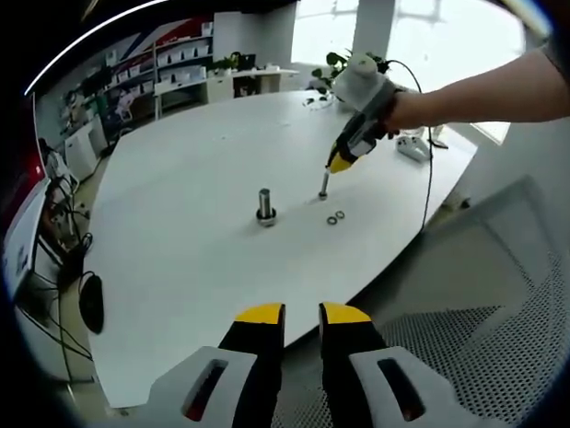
What is the depth value of the surface at (206, 252)? 30.3 centimeters
Give me the depth of the surface at (214, 207). 37.6 centimeters
How far into the scene is the surface at (370, 120), counting from the camera? 23.3 centimeters
How far is it from the surface at (214, 207) over to the surface at (370, 120)? 32.2 centimeters
Need depth of the surface at (178, 238) from the camera. 32.0 centimeters
Please compute the straight-line distance between the surface at (234, 265) and the surface at (261, 213). 10.2 centimeters
What's the camera's distance to the surface at (261, 213)? 33.8 centimeters
